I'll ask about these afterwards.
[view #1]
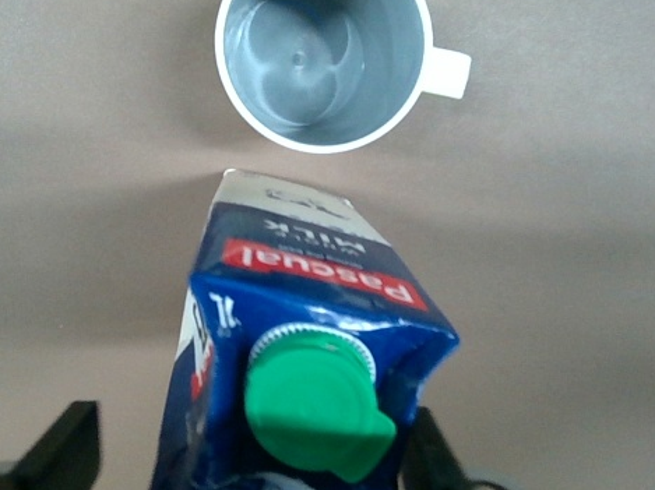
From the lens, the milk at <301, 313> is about 123 mm away.
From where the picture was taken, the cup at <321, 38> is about 289 mm away.
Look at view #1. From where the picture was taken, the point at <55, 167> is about 289 mm away.
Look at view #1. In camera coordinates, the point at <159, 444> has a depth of 151 mm.
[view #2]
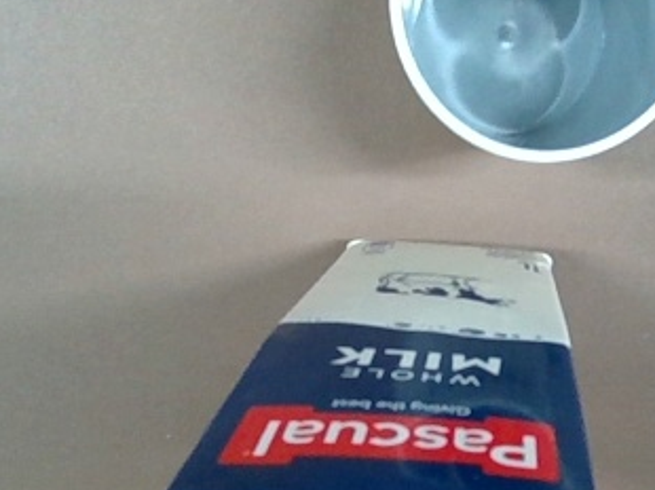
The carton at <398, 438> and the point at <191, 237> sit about 205 mm from each other.
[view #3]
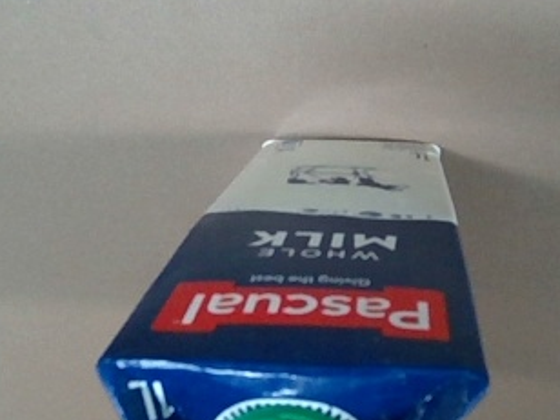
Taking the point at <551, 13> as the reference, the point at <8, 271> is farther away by 68 mm.
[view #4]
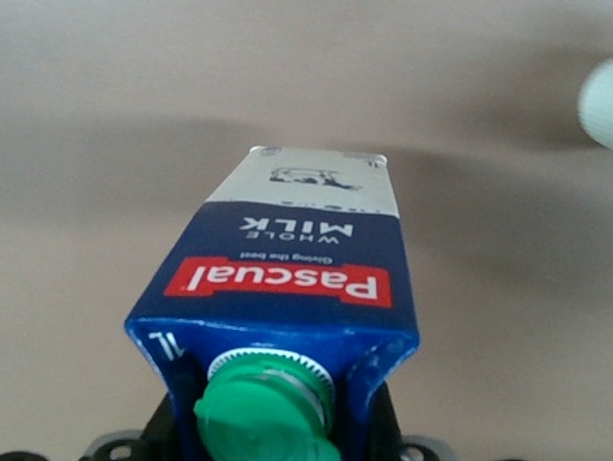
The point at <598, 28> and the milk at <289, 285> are 406 mm apart.
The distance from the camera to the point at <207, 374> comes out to 133 mm.
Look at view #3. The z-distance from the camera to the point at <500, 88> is 287 mm.
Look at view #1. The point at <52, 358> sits 319 mm from the camera.
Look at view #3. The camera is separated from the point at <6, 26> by 308 mm.
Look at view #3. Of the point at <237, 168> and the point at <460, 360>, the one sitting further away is the point at <237, 168>.
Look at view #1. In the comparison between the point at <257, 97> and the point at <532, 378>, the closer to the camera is the point at <257, 97>.
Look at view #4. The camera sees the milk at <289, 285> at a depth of 142 mm.
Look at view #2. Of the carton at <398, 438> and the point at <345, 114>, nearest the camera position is the carton at <398, 438>.
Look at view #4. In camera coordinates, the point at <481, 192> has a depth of 471 mm.
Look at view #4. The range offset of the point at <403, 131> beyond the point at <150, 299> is 321 mm.
